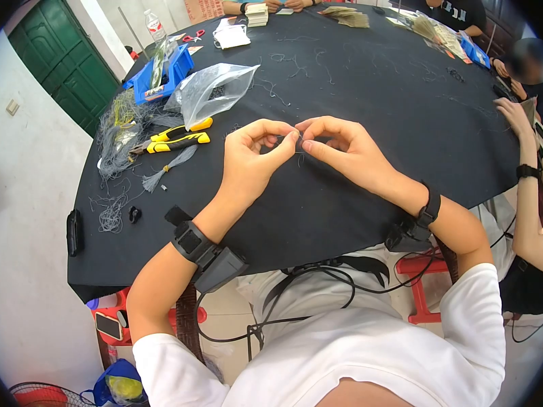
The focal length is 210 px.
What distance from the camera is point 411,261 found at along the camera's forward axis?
0.826 meters

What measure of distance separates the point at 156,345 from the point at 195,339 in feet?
0.413

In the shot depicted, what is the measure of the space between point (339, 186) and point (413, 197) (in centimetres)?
10.5

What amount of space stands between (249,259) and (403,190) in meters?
0.210

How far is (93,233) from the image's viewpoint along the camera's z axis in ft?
1.010

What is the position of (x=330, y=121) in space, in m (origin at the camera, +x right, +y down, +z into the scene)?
(0.068, -0.094, 0.217)

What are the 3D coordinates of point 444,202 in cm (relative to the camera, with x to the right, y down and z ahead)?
(21.7, -0.2, 19.2)

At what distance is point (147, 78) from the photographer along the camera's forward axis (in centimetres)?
40.8

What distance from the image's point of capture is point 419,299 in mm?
700

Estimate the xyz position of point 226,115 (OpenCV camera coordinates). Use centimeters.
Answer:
(-8.6, -17.1, 36.9)

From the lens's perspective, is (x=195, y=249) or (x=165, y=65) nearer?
(x=195, y=249)

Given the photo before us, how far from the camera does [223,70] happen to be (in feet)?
0.953

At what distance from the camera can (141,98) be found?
1.313 feet

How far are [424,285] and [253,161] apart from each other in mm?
1101

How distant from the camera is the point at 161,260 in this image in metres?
0.209

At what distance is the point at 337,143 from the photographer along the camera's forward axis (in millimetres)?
272

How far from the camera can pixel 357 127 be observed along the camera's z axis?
20.4cm

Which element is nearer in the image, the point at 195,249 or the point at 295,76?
the point at 195,249

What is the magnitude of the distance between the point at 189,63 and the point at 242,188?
48.0 cm

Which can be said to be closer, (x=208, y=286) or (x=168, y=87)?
(x=208, y=286)

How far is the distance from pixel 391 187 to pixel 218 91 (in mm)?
388
